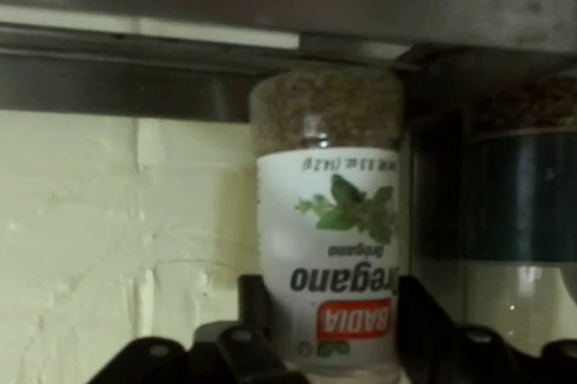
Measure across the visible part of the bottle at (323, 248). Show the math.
Actual span ≈ 3.7 cm
Endpoints: (260, 248), (399, 250)
Apparent span = √((399 − 260)² + (250 − 248)²) = 139 px
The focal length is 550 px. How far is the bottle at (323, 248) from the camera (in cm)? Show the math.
Distance from the camera = focal length × actual span ÷ apparent span = 550 × 3.7 ÷ 139 = 14.6 cm
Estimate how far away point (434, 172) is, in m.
0.205
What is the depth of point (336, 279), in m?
0.141
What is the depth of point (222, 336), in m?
0.126
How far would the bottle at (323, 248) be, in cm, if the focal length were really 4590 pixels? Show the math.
Distance from the camera = focal length × actual span ÷ apparent span = 4590 × 3.7 ÷ 139 = 122.2 cm
